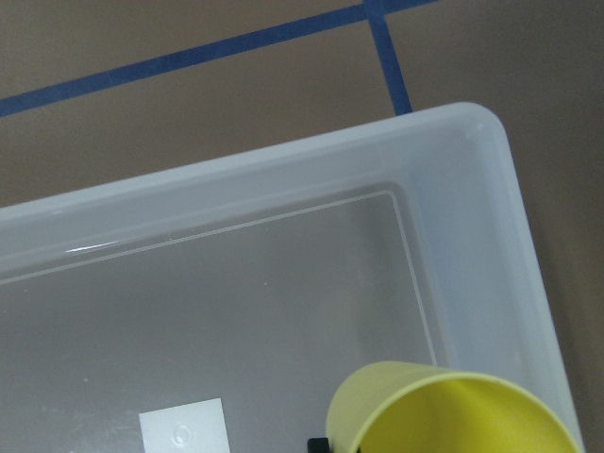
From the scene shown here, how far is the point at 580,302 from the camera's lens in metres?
0.254

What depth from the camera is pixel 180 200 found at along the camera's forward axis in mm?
181

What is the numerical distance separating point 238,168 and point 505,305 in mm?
116

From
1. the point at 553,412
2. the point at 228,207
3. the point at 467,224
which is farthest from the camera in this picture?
the point at 228,207

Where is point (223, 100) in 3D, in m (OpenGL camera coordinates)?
(-0.046, 0.075, -0.255)

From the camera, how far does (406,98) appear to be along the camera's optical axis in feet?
0.844

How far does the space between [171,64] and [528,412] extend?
0.812 feet

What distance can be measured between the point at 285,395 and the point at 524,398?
126 millimetres

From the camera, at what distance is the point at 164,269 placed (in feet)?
0.810

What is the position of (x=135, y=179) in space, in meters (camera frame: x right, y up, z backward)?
(-0.056, 0.016, -0.147)

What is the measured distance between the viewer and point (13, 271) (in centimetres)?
24.3

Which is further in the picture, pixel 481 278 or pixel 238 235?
pixel 238 235

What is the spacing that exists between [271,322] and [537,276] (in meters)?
0.143

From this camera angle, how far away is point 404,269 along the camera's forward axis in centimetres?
25.0

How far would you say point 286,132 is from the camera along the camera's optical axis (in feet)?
0.835

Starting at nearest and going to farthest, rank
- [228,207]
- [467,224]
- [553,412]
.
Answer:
[553,412] → [467,224] → [228,207]

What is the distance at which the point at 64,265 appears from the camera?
24.5 centimetres

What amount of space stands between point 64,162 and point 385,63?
0.637 ft

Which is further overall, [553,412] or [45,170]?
[45,170]

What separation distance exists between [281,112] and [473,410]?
0.182 m

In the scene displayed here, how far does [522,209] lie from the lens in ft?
0.491

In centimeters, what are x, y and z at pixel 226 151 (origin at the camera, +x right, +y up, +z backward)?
(-4.4, 4.5, -25.3)

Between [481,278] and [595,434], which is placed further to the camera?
[595,434]
